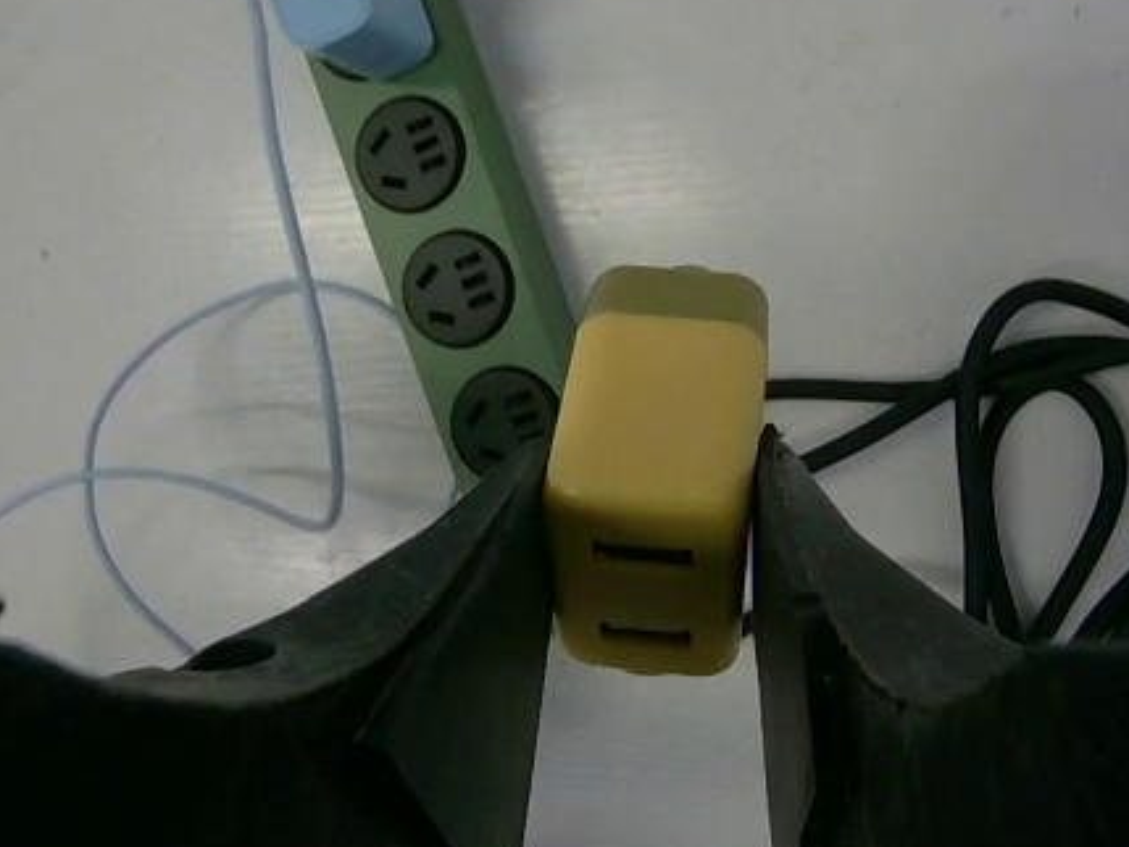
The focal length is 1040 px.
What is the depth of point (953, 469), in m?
0.318
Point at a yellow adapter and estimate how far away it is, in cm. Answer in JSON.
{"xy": [659, 419], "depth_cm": 13.1}
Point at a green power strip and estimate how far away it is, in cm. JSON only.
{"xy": [419, 135], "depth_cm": 31.8}
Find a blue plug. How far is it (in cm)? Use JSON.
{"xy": [356, 17], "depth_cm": 27.6}
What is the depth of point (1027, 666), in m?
0.033
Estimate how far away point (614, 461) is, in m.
0.126
